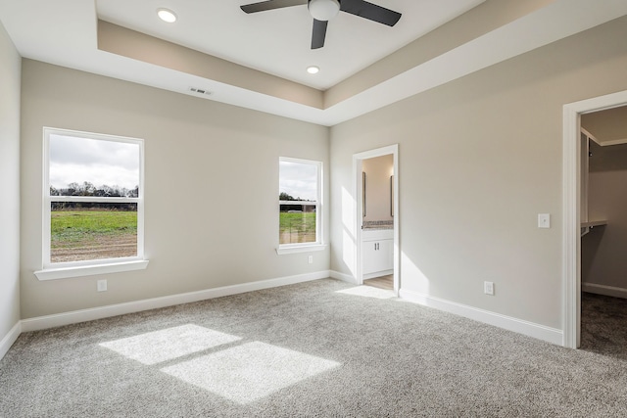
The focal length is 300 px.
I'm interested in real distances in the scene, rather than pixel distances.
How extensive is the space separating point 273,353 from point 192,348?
2.41 ft

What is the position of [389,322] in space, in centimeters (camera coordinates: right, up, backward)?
(81, -122, -319)

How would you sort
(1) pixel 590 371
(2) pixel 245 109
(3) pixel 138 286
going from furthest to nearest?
1. (2) pixel 245 109
2. (3) pixel 138 286
3. (1) pixel 590 371

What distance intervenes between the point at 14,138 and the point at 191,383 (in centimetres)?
276

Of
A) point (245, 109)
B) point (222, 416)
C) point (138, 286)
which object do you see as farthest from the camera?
point (245, 109)

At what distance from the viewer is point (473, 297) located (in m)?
3.27

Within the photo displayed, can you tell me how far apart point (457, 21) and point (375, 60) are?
3.25ft

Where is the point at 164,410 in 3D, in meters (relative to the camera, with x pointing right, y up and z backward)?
(-0.89, -1.21, -1.78)

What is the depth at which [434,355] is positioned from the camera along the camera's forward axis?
2.45 metres

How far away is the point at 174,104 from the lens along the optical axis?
3.81m

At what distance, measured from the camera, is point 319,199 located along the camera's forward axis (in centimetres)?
526

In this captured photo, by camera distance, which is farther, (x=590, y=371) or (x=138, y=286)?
(x=138, y=286)

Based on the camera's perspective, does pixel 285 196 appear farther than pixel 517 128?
Yes

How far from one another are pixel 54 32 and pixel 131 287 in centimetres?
262

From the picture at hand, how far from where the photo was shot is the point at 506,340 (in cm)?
274

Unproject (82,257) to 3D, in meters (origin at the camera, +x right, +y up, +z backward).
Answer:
(-2.56, -0.54, -3.31)

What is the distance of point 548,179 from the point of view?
8.95ft

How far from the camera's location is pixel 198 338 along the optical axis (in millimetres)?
2816

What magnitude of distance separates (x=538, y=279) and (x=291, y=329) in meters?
2.41

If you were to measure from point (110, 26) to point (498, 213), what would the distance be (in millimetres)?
4263

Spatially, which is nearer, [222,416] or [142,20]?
[222,416]

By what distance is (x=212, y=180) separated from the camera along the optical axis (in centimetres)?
408

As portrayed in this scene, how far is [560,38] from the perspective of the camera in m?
2.62
